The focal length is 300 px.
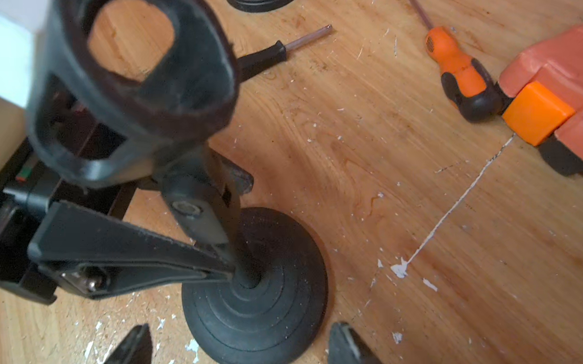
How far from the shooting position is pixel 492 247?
25.4 centimetres

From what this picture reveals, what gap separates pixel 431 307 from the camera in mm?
235

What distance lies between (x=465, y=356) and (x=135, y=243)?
0.221 metres

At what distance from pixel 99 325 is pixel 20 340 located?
0.230 feet

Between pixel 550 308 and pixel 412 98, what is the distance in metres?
0.186

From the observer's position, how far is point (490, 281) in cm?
24.3

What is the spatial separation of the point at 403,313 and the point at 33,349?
29.0 cm

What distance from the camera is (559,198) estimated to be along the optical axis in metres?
0.271

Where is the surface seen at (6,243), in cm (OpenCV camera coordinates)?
(-10.9, 2.2, 9.9)

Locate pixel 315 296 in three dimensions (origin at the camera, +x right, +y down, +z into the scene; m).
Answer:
(0.015, 0.076, 0.224)

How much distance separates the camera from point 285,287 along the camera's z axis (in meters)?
0.222

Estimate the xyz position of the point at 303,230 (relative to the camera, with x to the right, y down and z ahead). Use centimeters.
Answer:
(0.8, 3.6, 24.7)

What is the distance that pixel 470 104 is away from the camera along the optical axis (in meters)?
0.285

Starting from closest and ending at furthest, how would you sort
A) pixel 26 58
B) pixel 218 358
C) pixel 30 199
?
1. pixel 26 58
2. pixel 30 199
3. pixel 218 358

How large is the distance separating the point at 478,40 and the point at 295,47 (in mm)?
194

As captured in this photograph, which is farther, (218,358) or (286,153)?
(286,153)

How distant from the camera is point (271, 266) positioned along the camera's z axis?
22.6 cm

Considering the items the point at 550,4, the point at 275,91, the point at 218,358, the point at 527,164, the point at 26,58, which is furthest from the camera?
the point at 550,4

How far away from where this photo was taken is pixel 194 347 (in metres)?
0.221

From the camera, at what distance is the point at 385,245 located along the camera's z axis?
0.255m

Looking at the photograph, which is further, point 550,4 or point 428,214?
point 550,4

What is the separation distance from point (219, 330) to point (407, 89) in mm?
278
